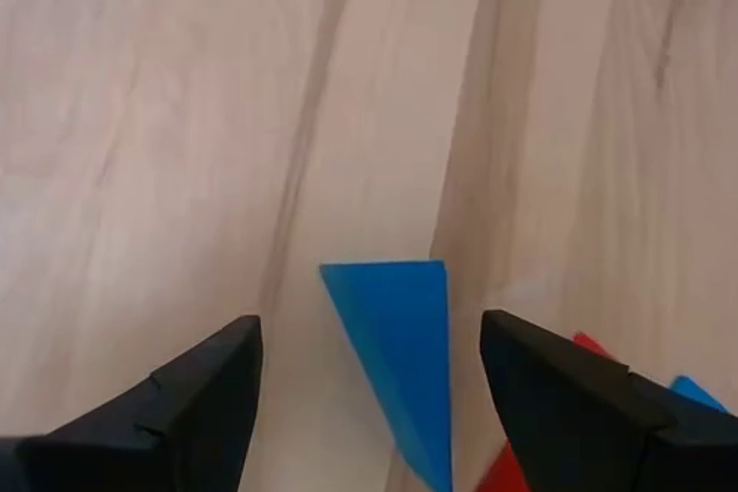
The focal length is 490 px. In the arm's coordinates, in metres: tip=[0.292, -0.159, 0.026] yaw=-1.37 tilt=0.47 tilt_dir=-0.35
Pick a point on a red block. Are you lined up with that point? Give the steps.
Red block: at (507, 488)
Going straight down, the gripper lands at: (330, 329)
Error right in the picture: about 0.051 m
Error up in the picture: about -0.047 m
Picture right, in the arm's axes = (cos(yaw), sin(yaw)) = (cos(-1.37), sin(-1.37)) = (0.199, -0.980)
Picture up, in the arm's axes = (-sin(yaw), cos(yaw)) = (0.980, 0.199)
Move = error right * picture right + error up * picture up = 0.051 * (0.199, -0.980) + (-0.047) * (0.980, 0.199) = (-0.036, -0.059) m
New position = tip + move = (0.292, -0.159) + (-0.036, -0.059) = (0.256, -0.218) m
Length of the move = sqrt((-0.036)^2 + (-0.059)^2) = 0.069 m
Lined up (within 0.02 m)? 0.069 >= 0.02, so no
